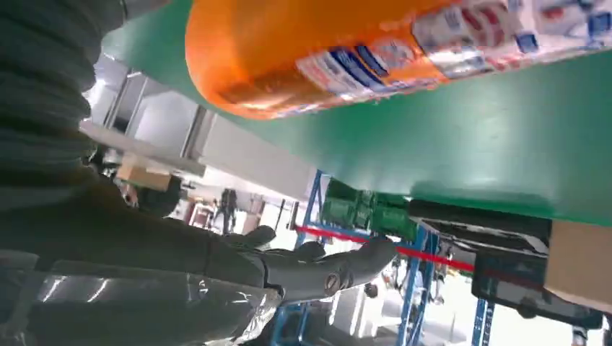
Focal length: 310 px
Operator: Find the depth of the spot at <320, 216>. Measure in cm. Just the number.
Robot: 278.4
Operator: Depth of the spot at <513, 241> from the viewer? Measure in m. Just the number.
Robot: 0.660
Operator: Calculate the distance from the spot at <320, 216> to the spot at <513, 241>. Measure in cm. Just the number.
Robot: 215.9
